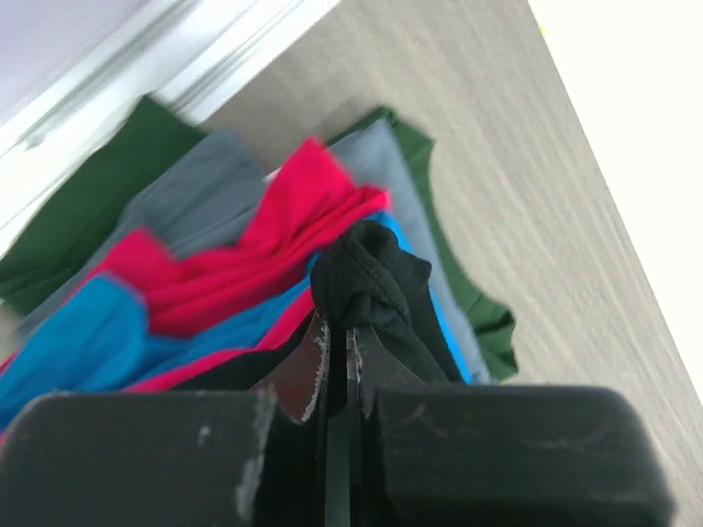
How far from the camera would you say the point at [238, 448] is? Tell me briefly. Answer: Maybe 3.1 centimetres.
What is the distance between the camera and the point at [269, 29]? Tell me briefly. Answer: 23.8 centimetres or so.
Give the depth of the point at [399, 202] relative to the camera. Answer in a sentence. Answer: The depth is 24.9 centimetres.
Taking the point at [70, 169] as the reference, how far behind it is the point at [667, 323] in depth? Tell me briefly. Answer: Close to 22.8 centimetres.
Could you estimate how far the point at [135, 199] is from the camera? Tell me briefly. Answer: Roughly 22.4 centimetres.
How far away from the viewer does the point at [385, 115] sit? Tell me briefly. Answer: About 26.9 centimetres.
